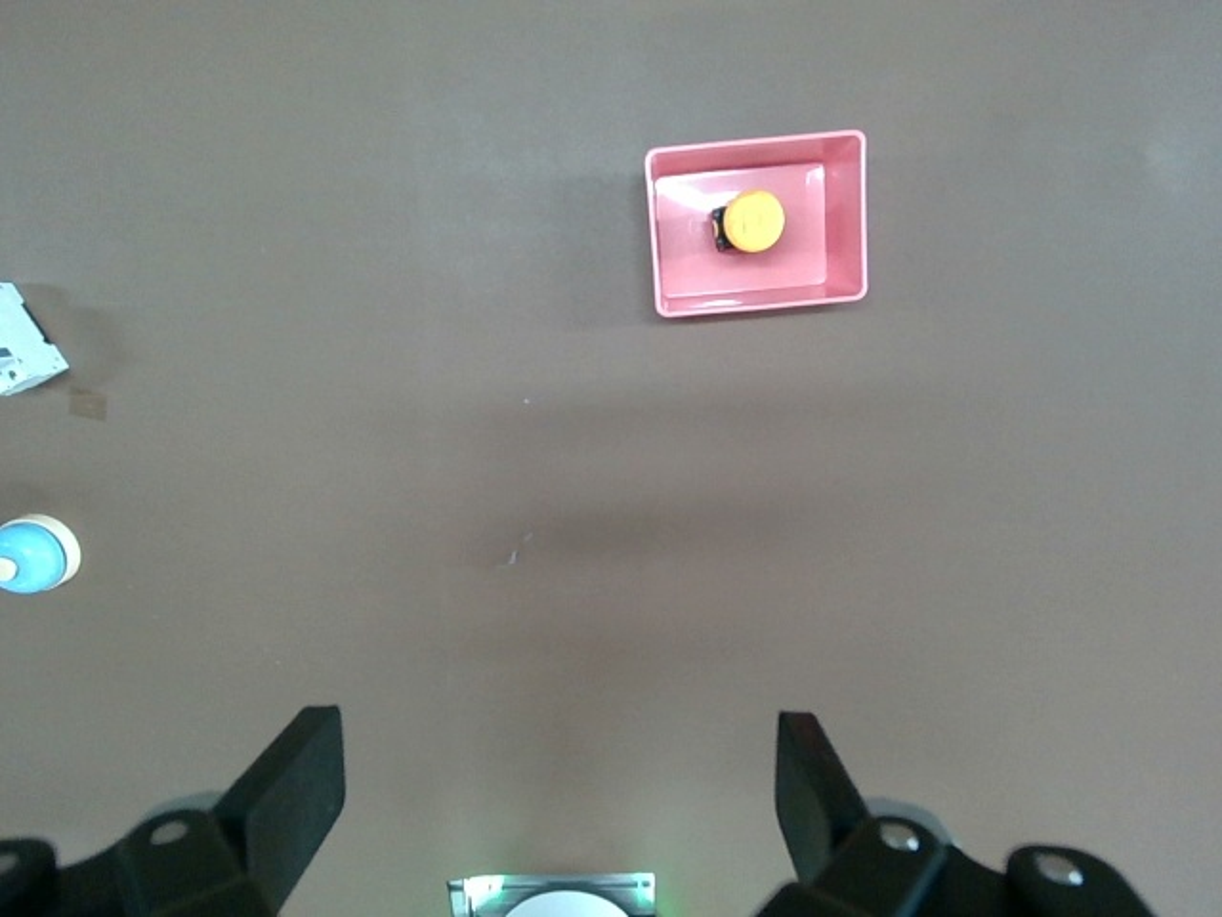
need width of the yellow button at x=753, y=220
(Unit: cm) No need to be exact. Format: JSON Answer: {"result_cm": 4}
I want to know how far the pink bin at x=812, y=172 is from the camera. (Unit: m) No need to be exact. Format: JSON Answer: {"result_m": 0.54}
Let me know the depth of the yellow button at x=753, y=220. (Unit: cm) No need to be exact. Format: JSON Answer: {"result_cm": 48}
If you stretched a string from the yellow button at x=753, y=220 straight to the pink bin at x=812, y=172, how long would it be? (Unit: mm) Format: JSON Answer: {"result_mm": 106}
